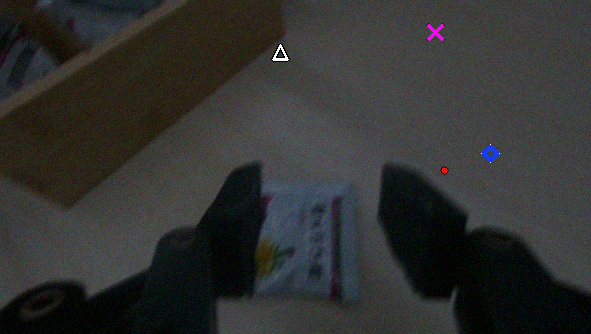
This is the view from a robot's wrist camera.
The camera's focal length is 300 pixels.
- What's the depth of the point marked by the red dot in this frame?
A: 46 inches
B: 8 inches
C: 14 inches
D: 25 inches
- B
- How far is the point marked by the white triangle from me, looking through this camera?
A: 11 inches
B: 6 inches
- A
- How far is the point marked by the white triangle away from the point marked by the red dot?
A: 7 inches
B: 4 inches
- A
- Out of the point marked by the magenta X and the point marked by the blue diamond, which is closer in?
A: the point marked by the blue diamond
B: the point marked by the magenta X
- A
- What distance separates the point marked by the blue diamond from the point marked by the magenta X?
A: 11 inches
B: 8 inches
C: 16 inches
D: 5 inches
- D
